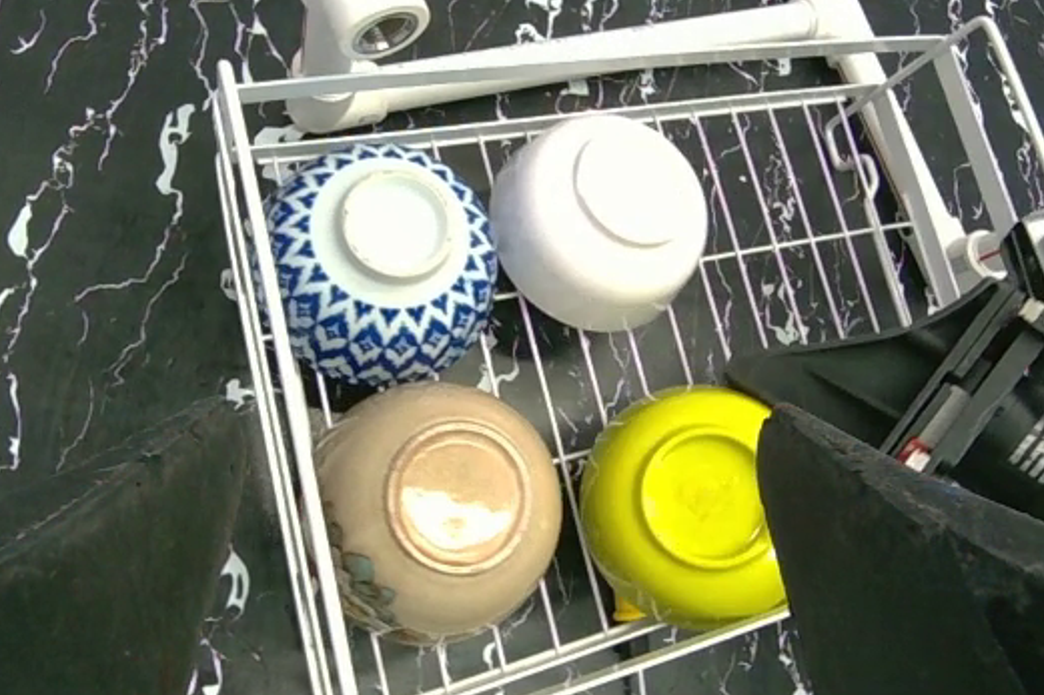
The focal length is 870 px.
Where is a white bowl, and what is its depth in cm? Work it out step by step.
Position in the image: (600, 217)
Endpoints: (525, 147), (674, 296)
Size in pixels = sqrt((674 - 525)^2 + (296 - 147)^2) = 211 px
Actual size: about 9.9 cm
Distance = focal length * actual size / size in pixels = 870 * 9.9 / 211 = 40.8 cm
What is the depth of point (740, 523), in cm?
37.3
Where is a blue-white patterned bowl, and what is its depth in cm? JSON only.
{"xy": [375, 217], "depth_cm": 35.9}
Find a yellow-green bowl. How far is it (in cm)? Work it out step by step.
Position in the image: (672, 503)
Endpoints: (668, 393), (688, 626)
Size in pixels = sqrt((688 - 668)^2 + (626 - 393)^2) = 234 px
Actual size: about 10.1 cm
Distance = focal length * actual size / size in pixels = 870 * 10.1 / 234 = 37.6 cm
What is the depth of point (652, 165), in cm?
41.6
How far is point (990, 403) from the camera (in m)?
0.347
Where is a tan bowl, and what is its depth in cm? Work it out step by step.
Position in the image: (435, 469)
Endpoints: (417, 383), (469, 634)
Size in pixels = sqrt((469 - 417)^2 + (634 - 383)^2) = 256 px
Actual size: about 10.1 cm
Distance = focal length * actual size / size in pixels = 870 * 10.1 / 256 = 34.3 cm
